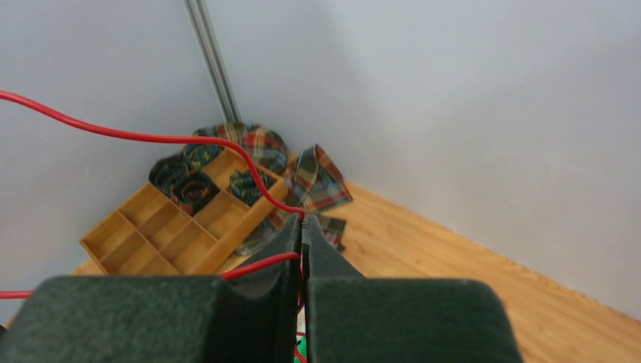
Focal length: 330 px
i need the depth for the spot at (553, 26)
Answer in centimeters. About 34.1 cm.
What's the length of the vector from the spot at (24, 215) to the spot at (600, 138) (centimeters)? About 90.3 cm.
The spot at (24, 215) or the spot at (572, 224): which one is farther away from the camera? The spot at (24, 215).
